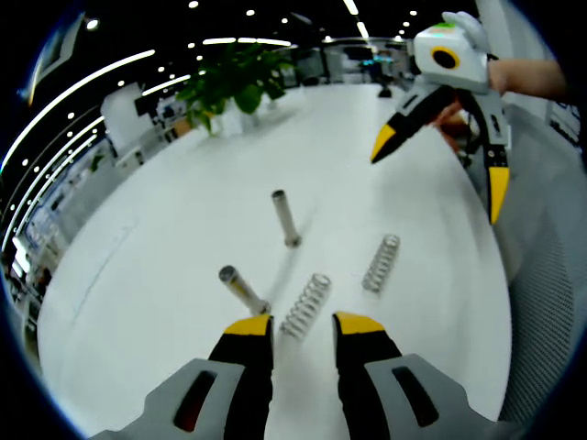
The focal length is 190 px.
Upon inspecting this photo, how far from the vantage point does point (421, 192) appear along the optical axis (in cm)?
20.5

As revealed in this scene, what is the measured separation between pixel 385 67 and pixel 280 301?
17.595ft

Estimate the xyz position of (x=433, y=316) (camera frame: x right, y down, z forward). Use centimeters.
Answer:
(9.9, 6.8, 10.8)

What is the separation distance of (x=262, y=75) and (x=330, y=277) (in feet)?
1.80

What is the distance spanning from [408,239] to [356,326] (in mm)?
112

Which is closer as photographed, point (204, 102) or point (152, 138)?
point (204, 102)

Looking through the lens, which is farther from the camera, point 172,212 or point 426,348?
point 172,212

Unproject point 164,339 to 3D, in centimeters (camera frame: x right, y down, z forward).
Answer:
(-12.7, 10.8, 12.6)

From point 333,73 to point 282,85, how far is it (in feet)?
16.06

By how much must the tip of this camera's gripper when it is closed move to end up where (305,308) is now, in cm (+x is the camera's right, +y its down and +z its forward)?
(0.1, 0.5, 2.3)

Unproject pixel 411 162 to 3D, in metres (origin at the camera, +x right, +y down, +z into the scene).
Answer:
(0.173, -0.096, 0.256)

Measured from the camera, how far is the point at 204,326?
13.6cm

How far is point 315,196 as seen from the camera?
0.23 m

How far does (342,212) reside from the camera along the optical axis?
0.674ft

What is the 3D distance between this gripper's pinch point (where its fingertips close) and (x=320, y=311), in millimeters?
23

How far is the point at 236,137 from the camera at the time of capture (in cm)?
51.5

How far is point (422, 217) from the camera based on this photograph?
0.18 metres

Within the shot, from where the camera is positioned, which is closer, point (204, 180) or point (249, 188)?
point (249, 188)

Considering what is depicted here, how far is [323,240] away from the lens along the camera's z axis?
0.599 ft

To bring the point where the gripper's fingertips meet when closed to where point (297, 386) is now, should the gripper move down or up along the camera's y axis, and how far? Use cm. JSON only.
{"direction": "down", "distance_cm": 4.8}

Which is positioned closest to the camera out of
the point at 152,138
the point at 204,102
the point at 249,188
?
the point at 249,188

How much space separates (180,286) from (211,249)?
5.5 cm

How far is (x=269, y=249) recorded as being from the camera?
7.35 inches

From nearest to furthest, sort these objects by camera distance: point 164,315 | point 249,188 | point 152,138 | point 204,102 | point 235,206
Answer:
point 164,315 < point 235,206 < point 249,188 < point 204,102 < point 152,138

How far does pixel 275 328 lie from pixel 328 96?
1000 mm

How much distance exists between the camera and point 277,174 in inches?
11.46

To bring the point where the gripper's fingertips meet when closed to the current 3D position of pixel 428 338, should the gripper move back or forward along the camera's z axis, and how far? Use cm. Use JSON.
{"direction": "back", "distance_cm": 1.8}
